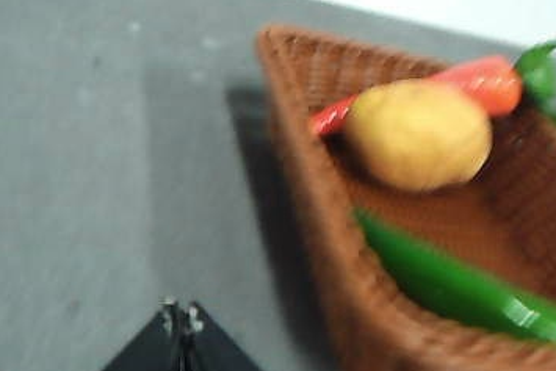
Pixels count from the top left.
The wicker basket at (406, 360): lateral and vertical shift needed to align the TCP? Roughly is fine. right: 8 cm, then down: 8 cm
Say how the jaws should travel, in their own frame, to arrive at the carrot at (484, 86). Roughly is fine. right: 20 cm, then down: 3 cm, then forward: 34 cm
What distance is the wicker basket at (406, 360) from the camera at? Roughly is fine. 25 cm
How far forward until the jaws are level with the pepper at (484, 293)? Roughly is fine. 17 cm
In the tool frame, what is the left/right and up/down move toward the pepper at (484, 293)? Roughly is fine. right: 14 cm, then down: 9 cm
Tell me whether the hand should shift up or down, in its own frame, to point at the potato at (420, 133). down
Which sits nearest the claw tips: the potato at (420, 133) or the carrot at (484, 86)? the potato
